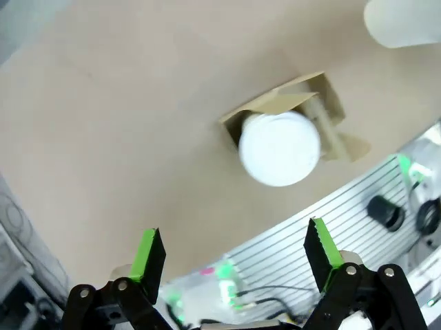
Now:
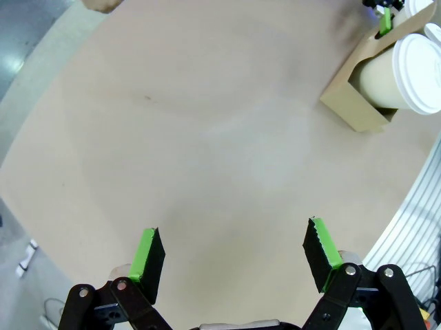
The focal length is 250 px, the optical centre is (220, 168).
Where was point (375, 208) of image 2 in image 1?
[240, 222]
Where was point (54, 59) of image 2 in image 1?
out of view
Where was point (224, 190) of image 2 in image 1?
[122, 163]
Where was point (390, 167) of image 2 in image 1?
[268, 196]
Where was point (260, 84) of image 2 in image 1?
[175, 92]
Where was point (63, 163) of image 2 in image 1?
[23, 105]
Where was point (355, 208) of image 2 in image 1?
[221, 215]
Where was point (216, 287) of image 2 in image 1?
[100, 228]
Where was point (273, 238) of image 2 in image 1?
[147, 210]
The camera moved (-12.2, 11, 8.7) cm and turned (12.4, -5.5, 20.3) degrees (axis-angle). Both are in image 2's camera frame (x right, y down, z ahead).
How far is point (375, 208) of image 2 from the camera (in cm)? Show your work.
Same point in image 1: (240, 222)
Lens distortion: too large to triangulate
Estimated depth ≈ 35.5 cm
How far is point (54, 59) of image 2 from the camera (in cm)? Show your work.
Same point in image 1: out of view, so can't triangulate
Estimated depth ≈ 122.8 cm
